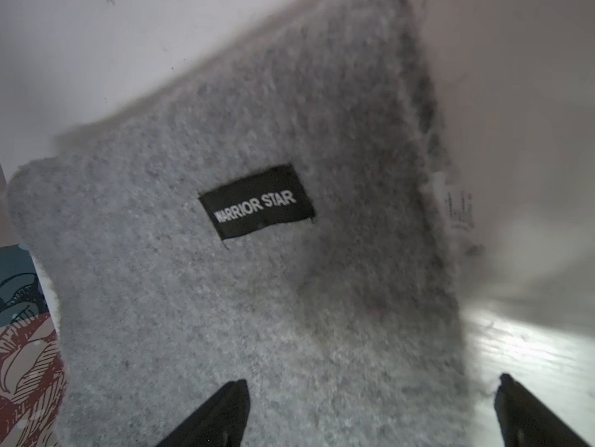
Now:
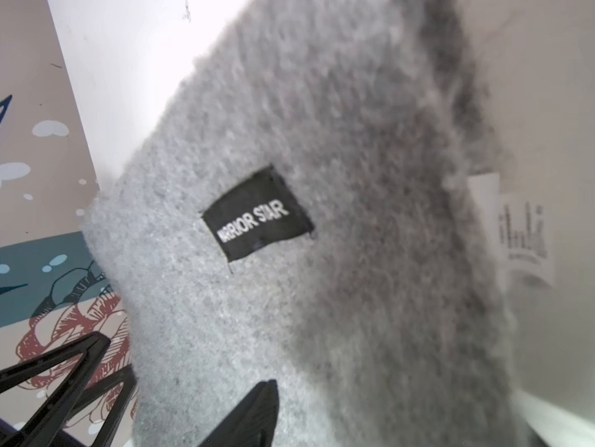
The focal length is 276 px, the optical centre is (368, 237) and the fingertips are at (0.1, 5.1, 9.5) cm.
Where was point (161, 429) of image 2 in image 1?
[99, 417]
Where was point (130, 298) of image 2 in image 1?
[70, 279]
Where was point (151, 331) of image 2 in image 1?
[97, 313]
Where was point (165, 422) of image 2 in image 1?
[106, 409]
